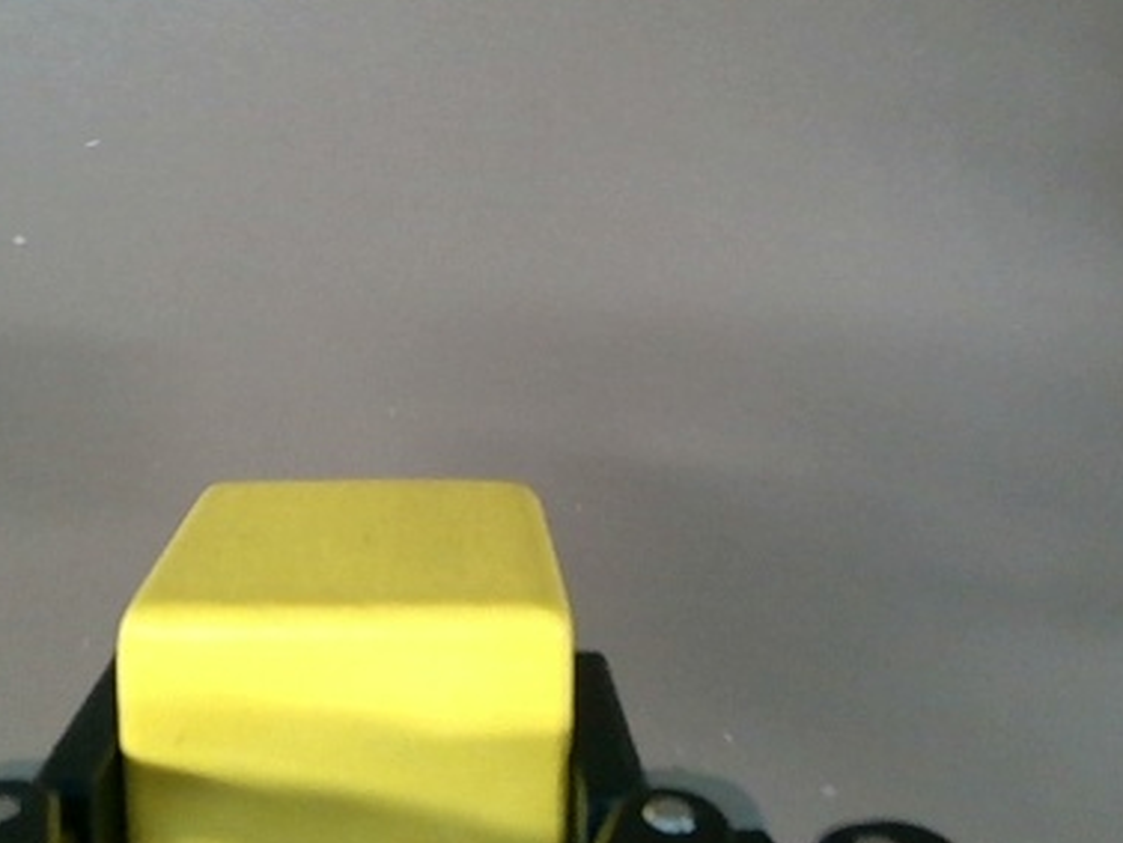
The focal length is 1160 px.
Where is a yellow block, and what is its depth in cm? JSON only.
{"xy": [341, 647], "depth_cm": 13.0}
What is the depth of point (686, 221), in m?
0.325
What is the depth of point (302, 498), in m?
0.174
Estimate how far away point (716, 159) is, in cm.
32.3
